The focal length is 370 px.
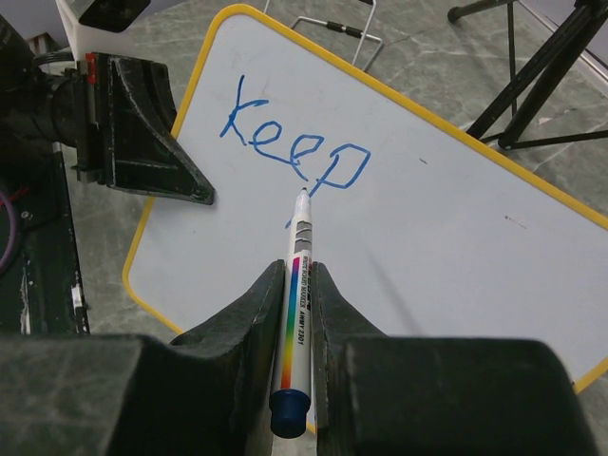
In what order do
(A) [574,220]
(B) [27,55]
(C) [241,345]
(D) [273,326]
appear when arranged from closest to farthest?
(C) [241,345], (D) [273,326], (A) [574,220], (B) [27,55]

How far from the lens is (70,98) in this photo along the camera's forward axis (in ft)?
0.940

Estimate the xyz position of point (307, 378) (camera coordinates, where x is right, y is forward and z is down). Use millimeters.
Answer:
(-1, 94, 38)

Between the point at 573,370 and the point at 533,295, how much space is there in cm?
5.9

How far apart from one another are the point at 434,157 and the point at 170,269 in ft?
0.780

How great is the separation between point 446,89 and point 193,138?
37.4 cm

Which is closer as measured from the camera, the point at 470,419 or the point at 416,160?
the point at 470,419

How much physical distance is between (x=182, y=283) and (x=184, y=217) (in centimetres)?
6.0

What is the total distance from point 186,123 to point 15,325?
34.3cm

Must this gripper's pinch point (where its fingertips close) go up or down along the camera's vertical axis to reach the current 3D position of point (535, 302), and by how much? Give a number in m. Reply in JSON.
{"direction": "down", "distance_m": 0.032}

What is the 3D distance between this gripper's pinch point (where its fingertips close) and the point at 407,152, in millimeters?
144

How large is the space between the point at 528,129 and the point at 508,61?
4.80 inches

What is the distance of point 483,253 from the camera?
0.824 feet

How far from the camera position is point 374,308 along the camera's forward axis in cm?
28.3

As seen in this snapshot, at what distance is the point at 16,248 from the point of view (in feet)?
1.552

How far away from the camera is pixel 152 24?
2.122 ft

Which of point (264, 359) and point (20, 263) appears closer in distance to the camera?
point (264, 359)

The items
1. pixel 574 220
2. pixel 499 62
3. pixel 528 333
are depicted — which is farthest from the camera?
pixel 499 62

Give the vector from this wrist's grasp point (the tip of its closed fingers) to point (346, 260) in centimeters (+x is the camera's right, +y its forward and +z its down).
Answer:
(3.2, 13.3, 0.7)

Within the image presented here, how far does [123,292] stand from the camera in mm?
438

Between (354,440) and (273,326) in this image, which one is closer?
(354,440)

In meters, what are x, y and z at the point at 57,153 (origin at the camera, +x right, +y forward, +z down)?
(-0.367, 0.535, -0.106)

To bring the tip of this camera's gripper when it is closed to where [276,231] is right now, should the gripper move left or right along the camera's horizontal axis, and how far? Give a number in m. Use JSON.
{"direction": "left", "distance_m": 0.021}

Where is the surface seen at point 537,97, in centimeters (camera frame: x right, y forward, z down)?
(22.8, 37.3, -13.0)

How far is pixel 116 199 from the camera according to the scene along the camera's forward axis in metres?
0.496

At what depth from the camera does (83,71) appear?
26.5 cm

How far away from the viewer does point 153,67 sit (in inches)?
11.63
